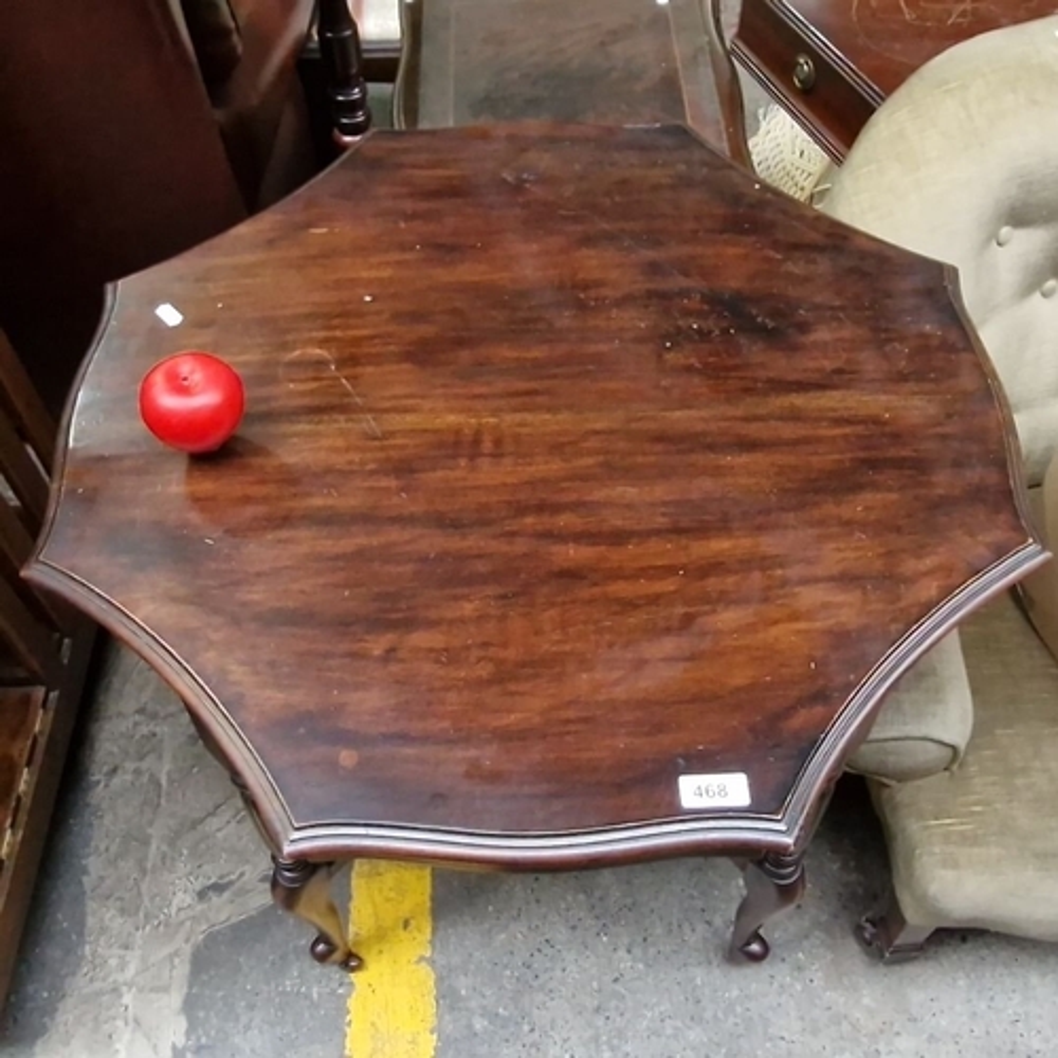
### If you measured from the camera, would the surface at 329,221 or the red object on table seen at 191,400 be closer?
red object on table seen at 191,400

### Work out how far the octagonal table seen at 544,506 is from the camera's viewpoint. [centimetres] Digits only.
120.4

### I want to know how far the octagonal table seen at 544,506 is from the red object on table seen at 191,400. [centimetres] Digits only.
25.0

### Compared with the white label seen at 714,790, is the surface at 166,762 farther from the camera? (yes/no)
yes

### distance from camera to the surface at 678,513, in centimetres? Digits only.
120.0

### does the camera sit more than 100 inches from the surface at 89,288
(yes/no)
no

